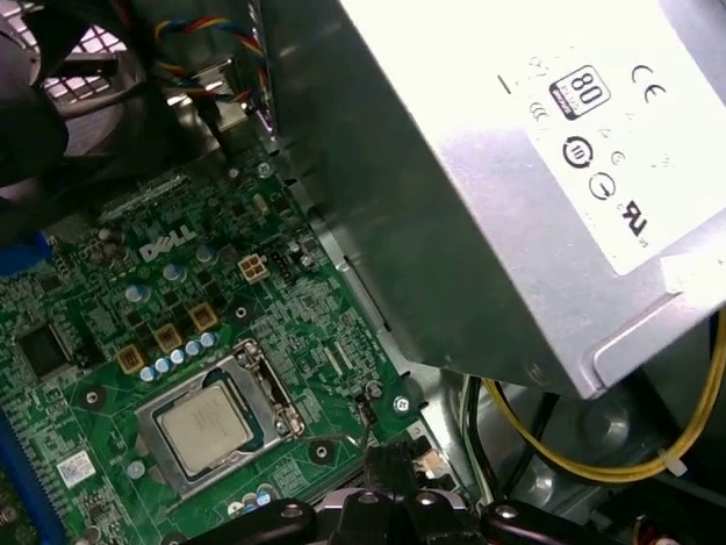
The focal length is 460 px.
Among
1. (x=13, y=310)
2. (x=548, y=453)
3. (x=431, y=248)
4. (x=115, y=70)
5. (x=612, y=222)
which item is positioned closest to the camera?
(x=612, y=222)

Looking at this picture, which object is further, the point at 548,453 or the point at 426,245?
the point at 548,453

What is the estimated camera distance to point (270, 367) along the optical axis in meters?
0.213

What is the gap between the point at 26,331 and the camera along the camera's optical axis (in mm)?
205

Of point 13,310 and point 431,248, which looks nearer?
point 431,248

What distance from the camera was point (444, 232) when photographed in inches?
4.10

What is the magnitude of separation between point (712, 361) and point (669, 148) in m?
0.100

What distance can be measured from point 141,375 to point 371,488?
0.424ft

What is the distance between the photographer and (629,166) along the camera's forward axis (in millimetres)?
93

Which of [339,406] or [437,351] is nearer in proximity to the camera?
[437,351]

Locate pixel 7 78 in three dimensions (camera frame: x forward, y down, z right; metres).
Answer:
(0.114, -0.049, -0.089)

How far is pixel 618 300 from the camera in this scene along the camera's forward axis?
0.291 feet

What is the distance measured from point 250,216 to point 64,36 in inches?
4.69

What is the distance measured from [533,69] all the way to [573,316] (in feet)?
0.165

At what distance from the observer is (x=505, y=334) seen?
102 millimetres

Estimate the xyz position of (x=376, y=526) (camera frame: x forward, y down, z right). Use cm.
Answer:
(9.2, 5.2, 0.3)

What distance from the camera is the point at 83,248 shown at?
0.213 metres

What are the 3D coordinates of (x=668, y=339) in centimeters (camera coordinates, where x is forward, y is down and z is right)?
(8.9, 1.3, 6.0)

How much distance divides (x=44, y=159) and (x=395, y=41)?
10.9 cm

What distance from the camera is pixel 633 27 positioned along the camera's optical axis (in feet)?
0.319

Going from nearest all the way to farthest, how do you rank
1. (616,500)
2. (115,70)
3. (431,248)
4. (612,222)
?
1. (612,222)
2. (431,248)
3. (115,70)
4. (616,500)

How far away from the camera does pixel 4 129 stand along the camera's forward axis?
0.115m

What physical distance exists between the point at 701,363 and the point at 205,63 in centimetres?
24.7
